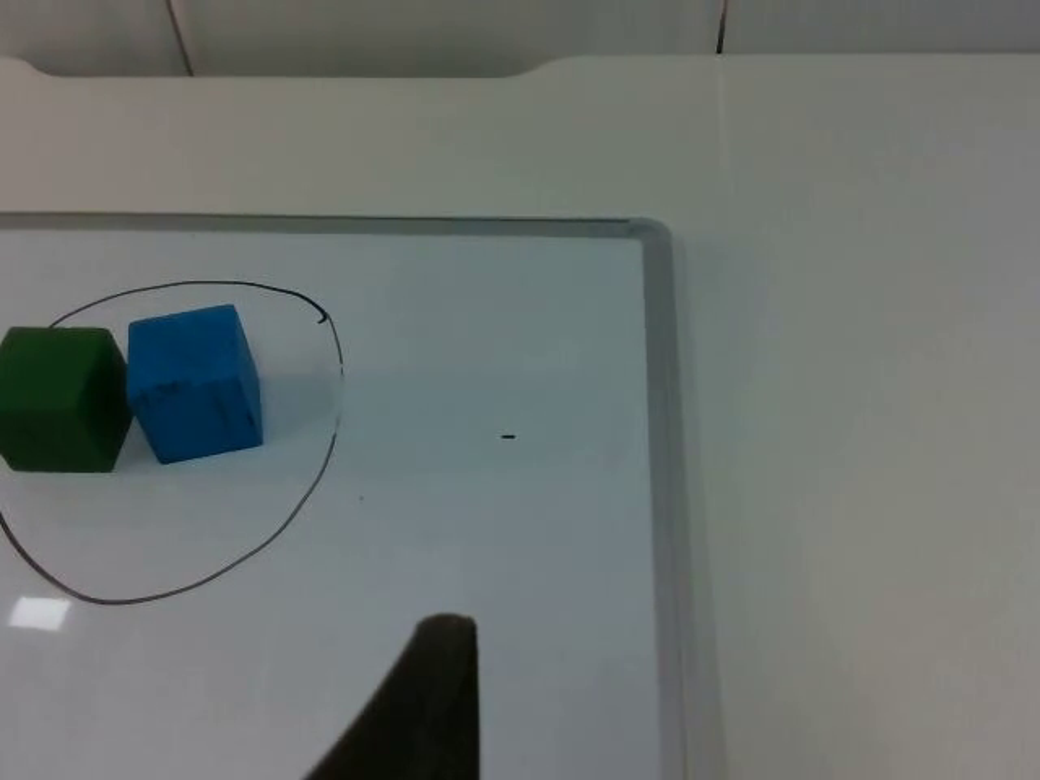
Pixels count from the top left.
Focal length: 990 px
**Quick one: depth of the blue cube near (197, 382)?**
442 mm

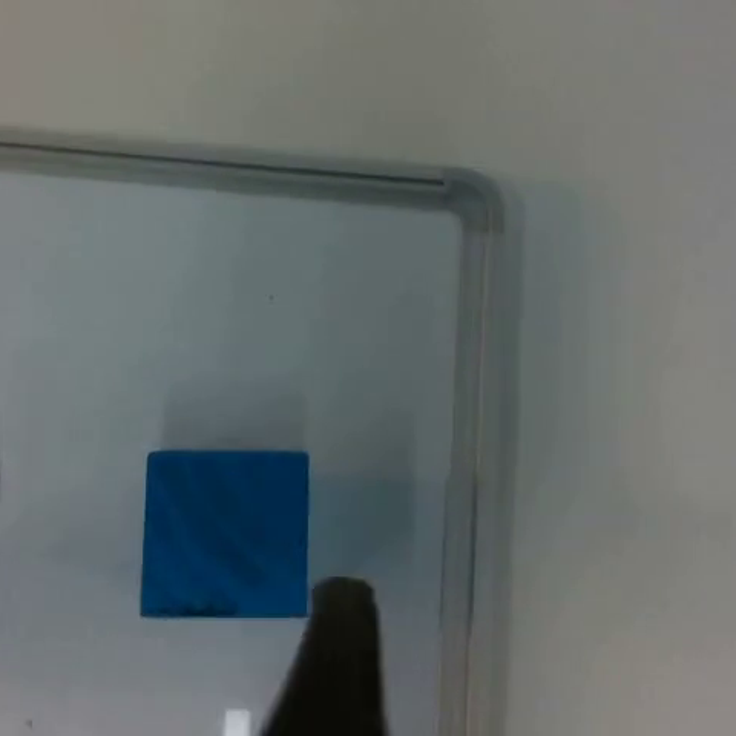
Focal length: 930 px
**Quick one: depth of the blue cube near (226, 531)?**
277 mm

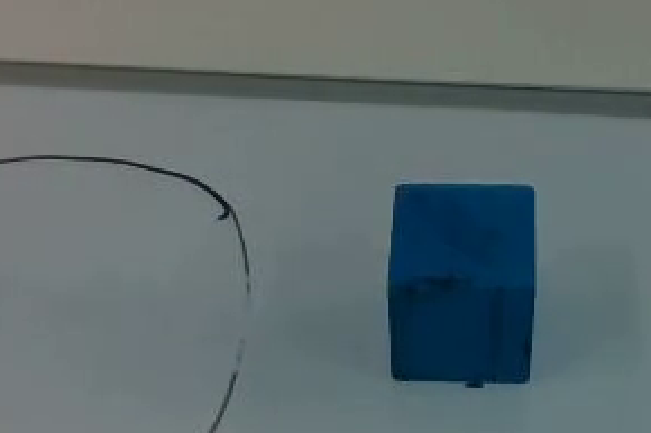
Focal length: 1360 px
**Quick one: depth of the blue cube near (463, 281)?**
446 mm

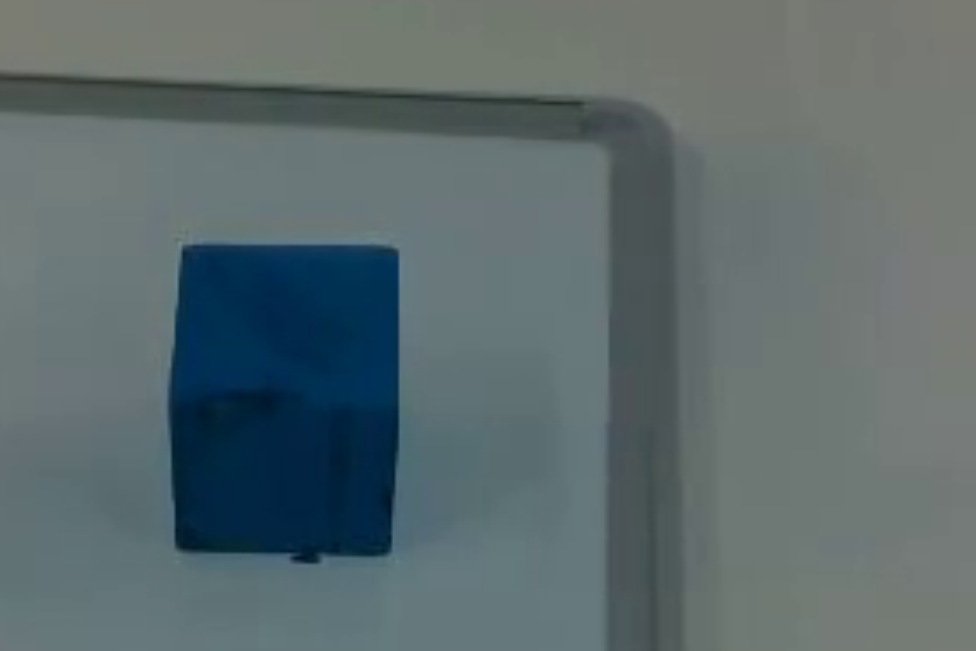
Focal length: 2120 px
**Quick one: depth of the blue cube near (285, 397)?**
445 mm

